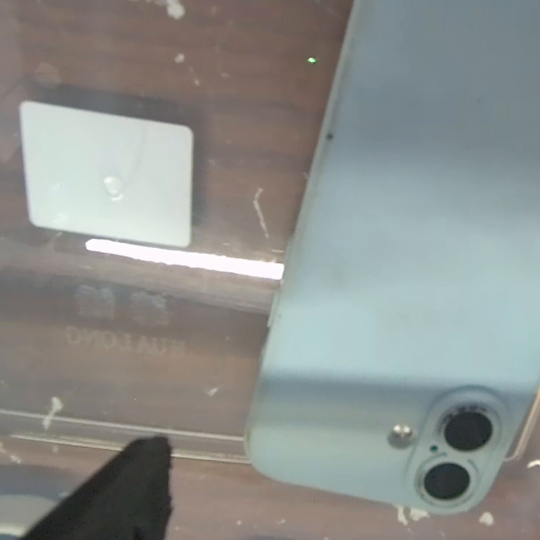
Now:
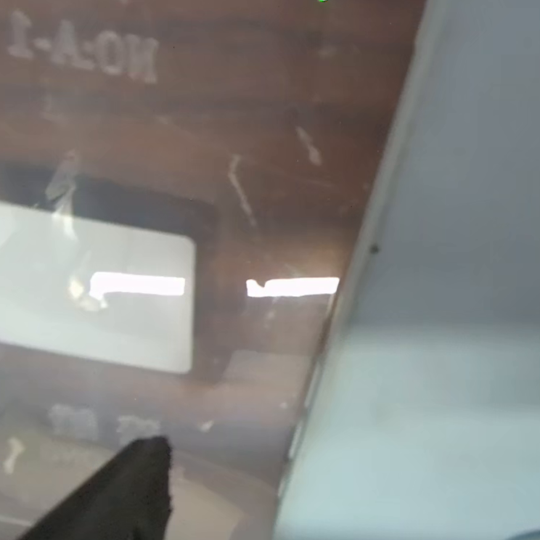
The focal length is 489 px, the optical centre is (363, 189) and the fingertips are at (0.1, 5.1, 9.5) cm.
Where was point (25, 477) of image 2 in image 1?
[51, 358]
